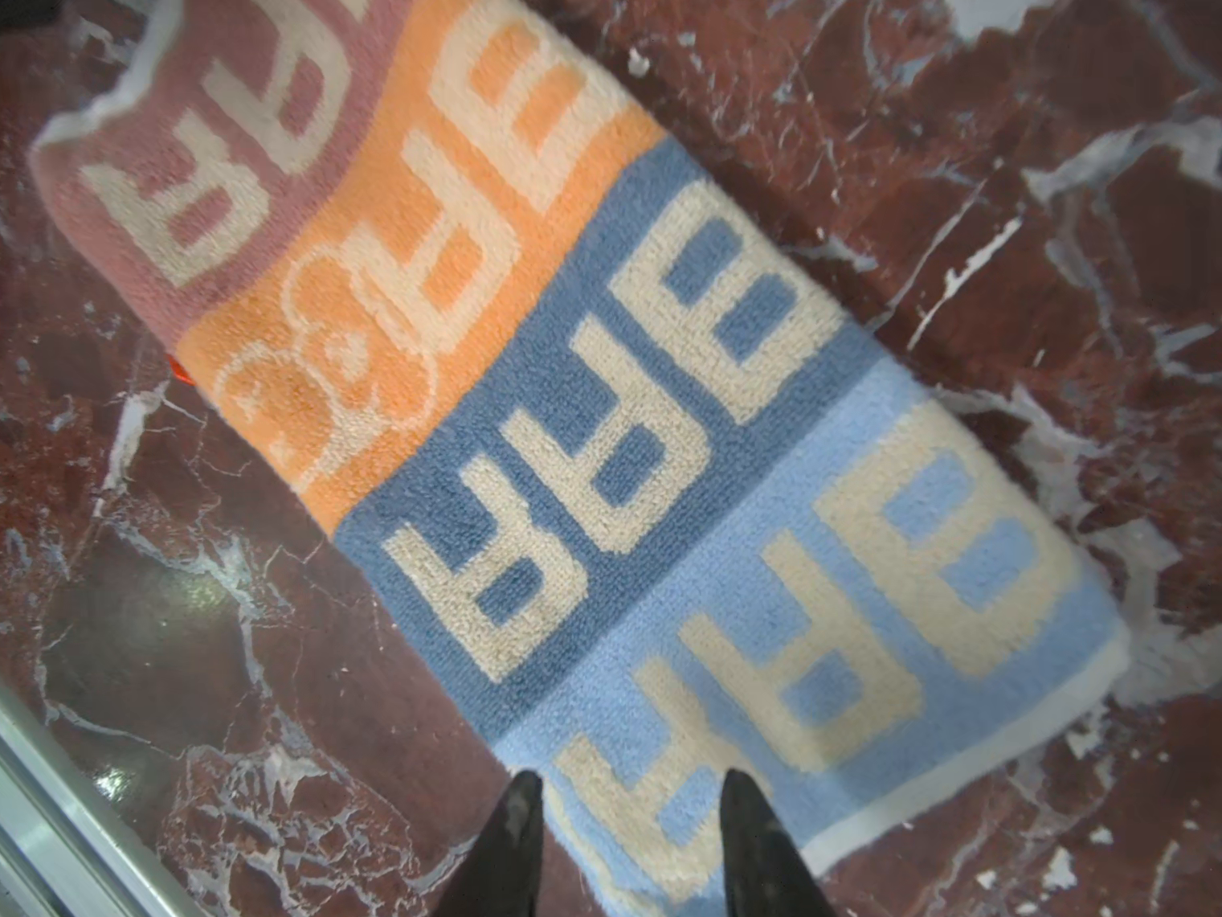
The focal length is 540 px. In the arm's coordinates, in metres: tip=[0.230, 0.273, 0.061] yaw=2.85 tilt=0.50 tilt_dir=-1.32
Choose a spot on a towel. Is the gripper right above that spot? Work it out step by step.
Towel: pixel (696, 550)
Where the gripper would land: (657, 710)
Error right in the picture ≈ 0.008 m
Error up in the picture ≈ 0.036 m
Picture right, in the arm's axes = (cos(yaw), sin(yaw)) = (cos(2.85), sin(2.85)) = (-0.958, 0.287)
Picture up, in the arm's axes = (-sin(yaw), cos(yaw)) = (-0.287, -0.958)
Move = error right · picture right + error up · picture up = 0.008 · (-0.958, 0.287) + 0.036 · (-0.287, -0.958) = (-0.018, -0.032) m
New position = tip + move = (0.230, 0.273) + (-0.018, -0.032) = (0.212, 0.241) m
Distance to move = √((-0.018)² + (-0.032)²) = 0.037 m
Lined up (within 0.02 m)? 0.037 ≥ 0.02, so no
